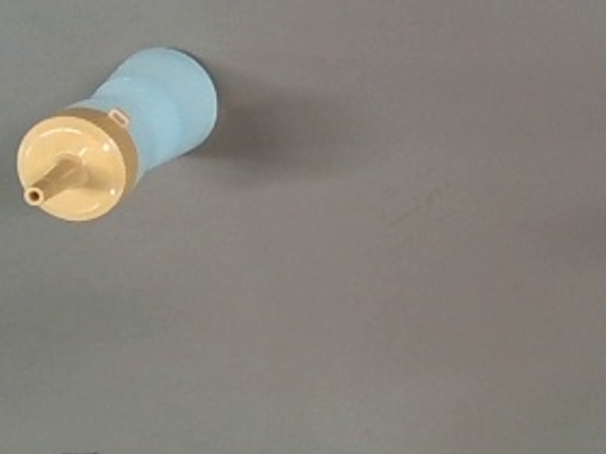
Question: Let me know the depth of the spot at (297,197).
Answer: 57.4 centimeters

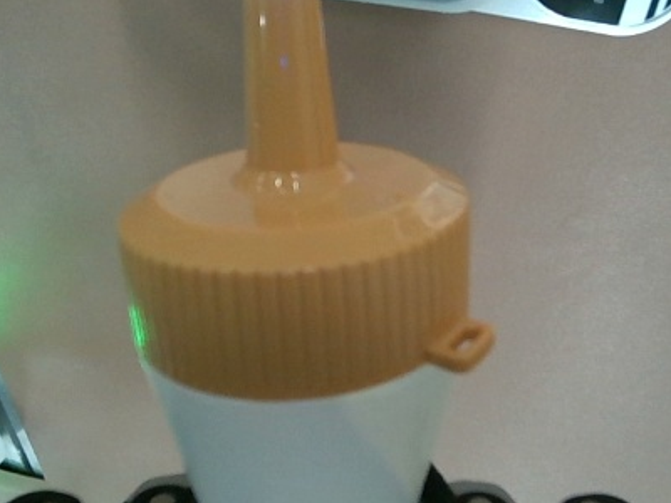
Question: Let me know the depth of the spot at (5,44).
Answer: 29.9 centimeters

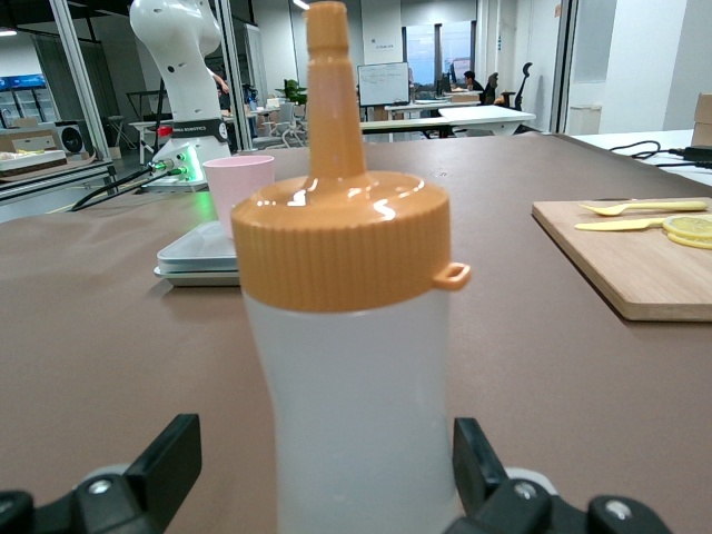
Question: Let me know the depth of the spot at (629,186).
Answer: 74.7 centimeters

